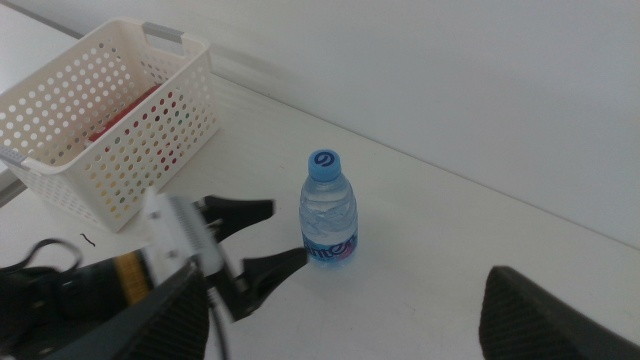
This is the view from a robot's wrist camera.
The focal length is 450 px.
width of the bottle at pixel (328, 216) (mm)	61
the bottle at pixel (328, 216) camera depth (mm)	468
